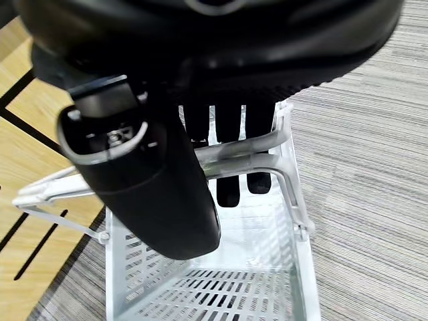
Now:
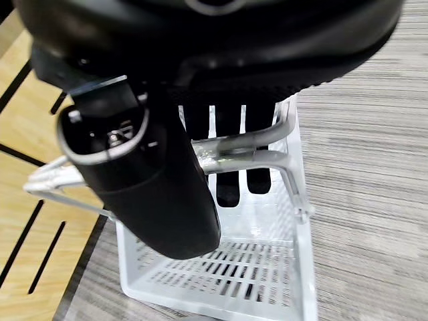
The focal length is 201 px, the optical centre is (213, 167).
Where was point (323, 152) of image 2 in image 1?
[348, 186]
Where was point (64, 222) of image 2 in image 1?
[66, 209]
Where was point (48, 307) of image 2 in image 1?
[31, 297]
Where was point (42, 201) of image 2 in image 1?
hidden
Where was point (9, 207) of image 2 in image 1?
[13, 186]
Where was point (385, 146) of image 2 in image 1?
[414, 194]
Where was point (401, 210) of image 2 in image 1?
[422, 264]
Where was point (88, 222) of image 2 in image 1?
[90, 213]
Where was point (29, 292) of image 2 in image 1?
[14, 279]
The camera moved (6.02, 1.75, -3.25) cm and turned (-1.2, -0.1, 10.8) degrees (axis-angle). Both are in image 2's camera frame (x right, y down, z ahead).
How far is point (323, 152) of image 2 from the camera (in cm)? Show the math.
Match in image 1: (348, 186)
Lens distortion: small
With the camera's turn undone = (348, 186) rotated by (1.2, 0.1, -10.8) degrees = (349, 156)
Shift in x = 349 - 323 = 26 px
Pixels from centre = 349 - 213 = 136 px
Depth = (focal length · move right - pixels from centre · move ahead) / shift = (201 · 6.02 - 136 · (-3.25)) / 26 = (1210.02 - (-442)) / 26 = 1652.02 / 26 = 63.5 cm
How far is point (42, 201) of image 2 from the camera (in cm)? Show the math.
Match in image 1: hidden, so can't triangulate
Depth ≈ 51.4 cm
